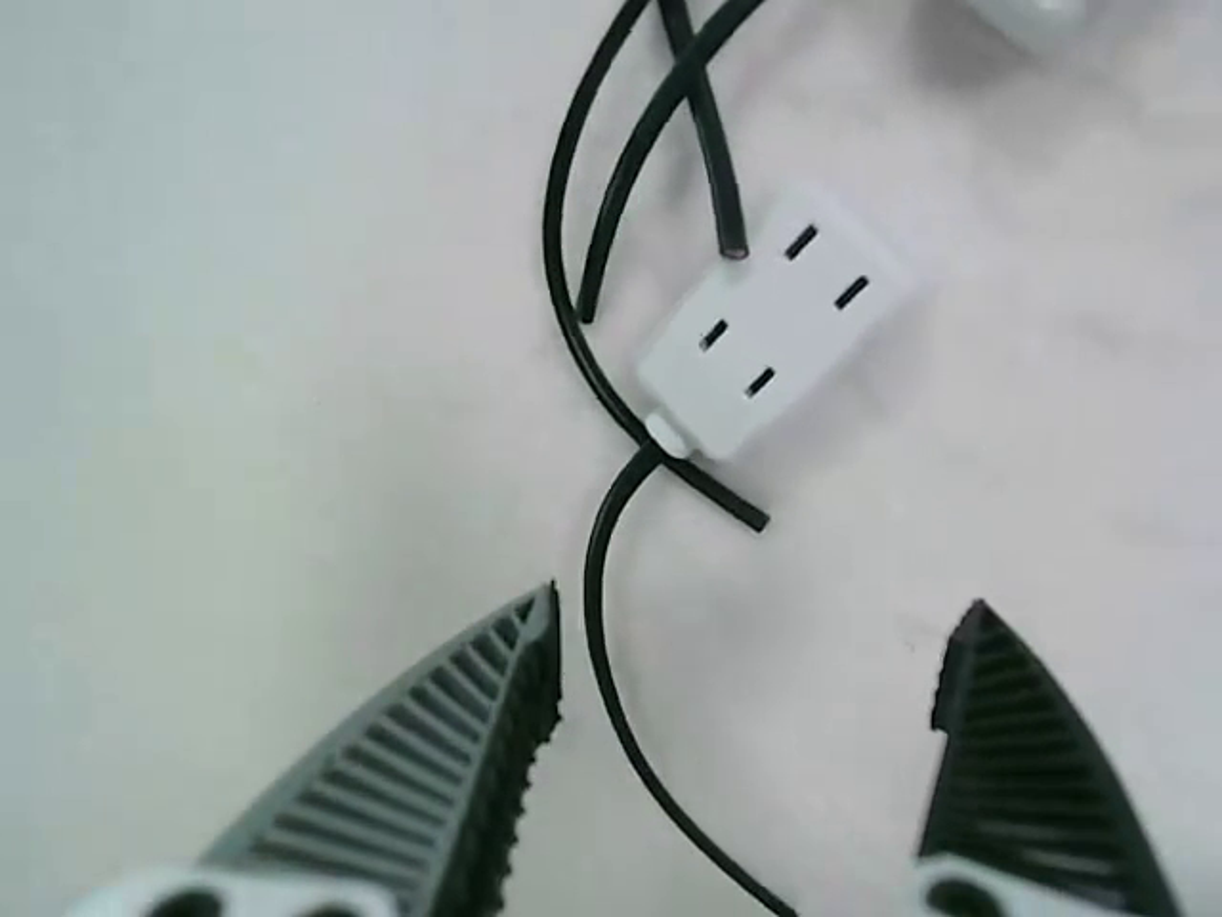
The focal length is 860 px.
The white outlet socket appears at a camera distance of 0.160m.
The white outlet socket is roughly 0.030m across.
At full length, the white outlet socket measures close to 0.052m.
